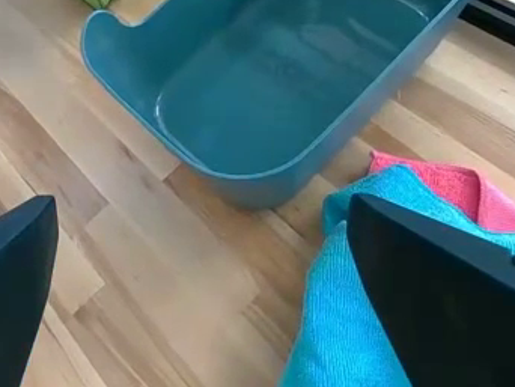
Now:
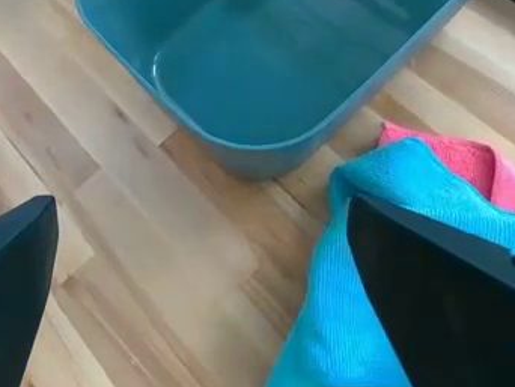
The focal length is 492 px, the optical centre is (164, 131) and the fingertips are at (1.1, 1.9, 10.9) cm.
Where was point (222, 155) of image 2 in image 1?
[220, 187]
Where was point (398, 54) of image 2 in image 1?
[378, 81]
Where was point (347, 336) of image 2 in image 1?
[342, 354]
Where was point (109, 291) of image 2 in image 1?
[117, 319]
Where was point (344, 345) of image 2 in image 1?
[339, 363]
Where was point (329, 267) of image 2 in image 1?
[323, 287]
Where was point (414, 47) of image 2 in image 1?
[395, 75]
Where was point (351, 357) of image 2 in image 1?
[346, 375]
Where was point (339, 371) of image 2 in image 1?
out of view
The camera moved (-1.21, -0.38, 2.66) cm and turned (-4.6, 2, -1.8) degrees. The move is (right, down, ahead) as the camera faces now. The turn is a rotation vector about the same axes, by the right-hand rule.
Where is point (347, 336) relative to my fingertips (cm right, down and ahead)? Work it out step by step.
Same point in image 1: (342, 354)
Lens distortion: small
Without the rotation = (342, 354) rotated by (4.6, -2, 1.8) degrees = (311, 311)
Parallax in x = 311 - 347 = -36 px
Pixels from centre = 311 - 164 = 147 px
Depth = (focal length * move right - pixels from centre * move ahead) / parallax = (492 * (-1.21) - 147 * 2.66) / (-36) = (-595.32 - 391.02) / (-36) = -986.34 / (-36) = 27.4 cm
Right of the camera ≈ 10.3 cm
Down from the camera ≈ 11.6 cm
From the fingertips = (right, down, depth) - fingertips = (10.3, 11.6, 27.4) - (1.1, 1.9, 10.9) = (9.2, 9.7, 16.5) cm
Is that point where the fingertips would close? no
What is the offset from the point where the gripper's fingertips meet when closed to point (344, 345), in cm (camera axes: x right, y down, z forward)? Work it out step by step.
Same point in image 1: (339, 363)
Lens distortion: small
Without the rotation = (339, 363) rotated by (4.6, -2, 1.8) degrees = (308, 319)
Parallax in x = 308 - 344 = -36 px
Pixels from centre = 308 - 164 = 144 px
Depth = (focal length * move right - pixels from centre * move ahead) / parallax = (492 * (-1.21) - 144 * 2.66) / (-36) = (-595.32 - 383.04) / (-36) = -978.36 / (-36) = 27.2 cm
Right of the camera ≈ 10.1 cm
Down from the camera ≈ 12.0 cm
From the fingertips = (right, down, depth) - fingertips = (10.1, 12.0, 27.2) - (1.1, 1.9, 10.9) = (9.0, 10.1, 16.3) cm
Is that point where the fingertips would close? no
